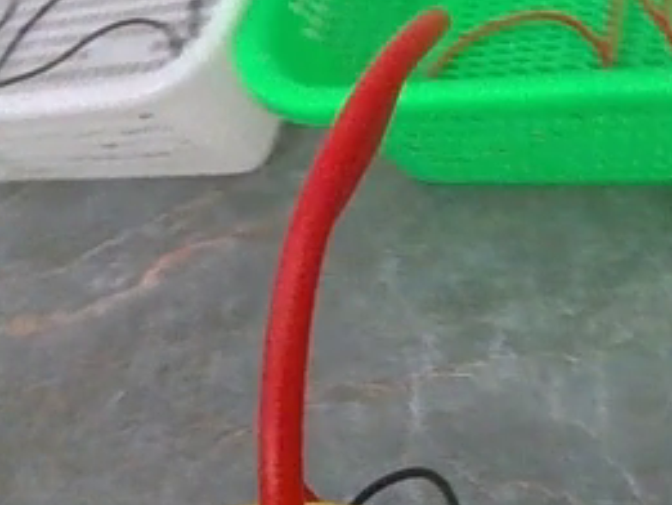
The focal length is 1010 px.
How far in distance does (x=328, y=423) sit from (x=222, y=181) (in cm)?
15.3

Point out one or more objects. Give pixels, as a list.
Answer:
- thin red cable (310, 251)

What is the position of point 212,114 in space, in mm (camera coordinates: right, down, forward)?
(-54, -60, 434)

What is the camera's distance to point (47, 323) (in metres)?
0.498

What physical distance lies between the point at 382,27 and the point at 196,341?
0.168 m

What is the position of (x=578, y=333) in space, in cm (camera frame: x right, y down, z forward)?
(8.9, 2.9, 37.5)

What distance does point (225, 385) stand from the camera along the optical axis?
431 millimetres

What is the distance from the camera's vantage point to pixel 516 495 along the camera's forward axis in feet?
1.157

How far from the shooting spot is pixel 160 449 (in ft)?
1.400

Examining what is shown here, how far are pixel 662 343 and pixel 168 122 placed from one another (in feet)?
0.719

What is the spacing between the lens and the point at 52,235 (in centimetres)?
53.4

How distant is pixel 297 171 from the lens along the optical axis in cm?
48.3

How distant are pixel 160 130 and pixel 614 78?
213 millimetres

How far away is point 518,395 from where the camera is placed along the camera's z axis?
1.222ft

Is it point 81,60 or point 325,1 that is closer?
point 325,1

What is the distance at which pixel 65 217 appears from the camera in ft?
1.764

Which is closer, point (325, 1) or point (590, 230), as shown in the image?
point (590, 230)
